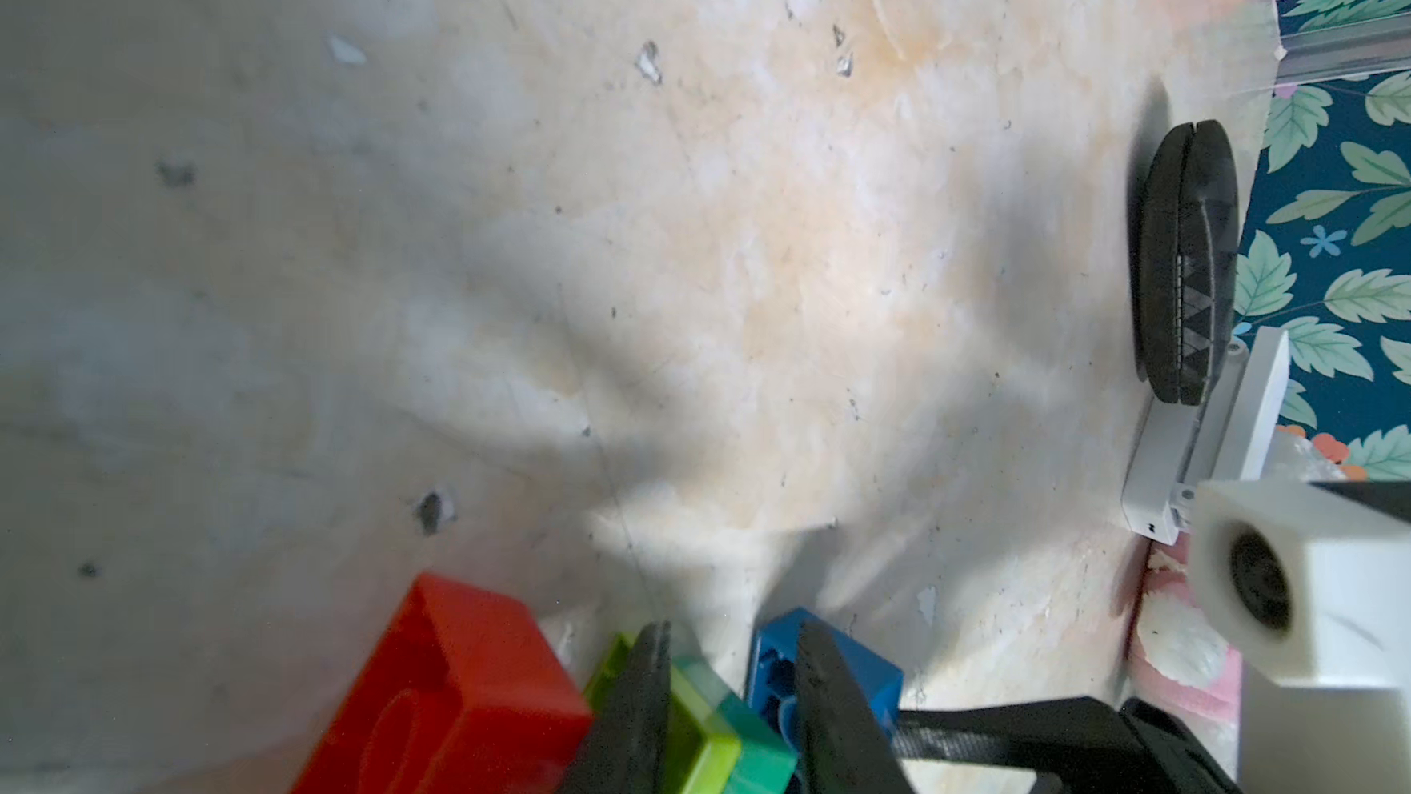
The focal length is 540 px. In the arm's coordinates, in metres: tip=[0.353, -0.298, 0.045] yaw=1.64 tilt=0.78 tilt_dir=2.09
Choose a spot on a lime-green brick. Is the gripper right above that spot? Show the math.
Lime-green brick: pixel (701, 754)
Spot straight below the gripper: (659, 579)
Offset right in the picture ≈ -0.023 m (measured parallel to the ground, though from here the point appears right of the landing spot)
Offset up in the picture ≈ 0.008 m (measured parallel to the ground, though from here the point appears below the landing spot)
Picture right, in the arm's axes = (cos(yaw), sin(yaw)) = (cos(1.64), sin(1.64)) = (-0.069, 0.998)
Picture up, in the arm's axes = (-sin(yaw), cos(yaw)) = (-0.998, -0.069)
Move = offset right · picture right + offset up · picture up = -0.023 · (-0.069, 0.998) + 0.008 · (-0.998, -0.069) = (-0.006, -0.024) m
New position = tip + move = (0.353, -0.298) + (-0.006, -0.024) = (0.347, -0.322) m
Distance to move = √((-0.006)² + (-0.024)²) = 0.025 m
Lined up (within 0.02 m)? 0.025 ≥ 0.02, so no
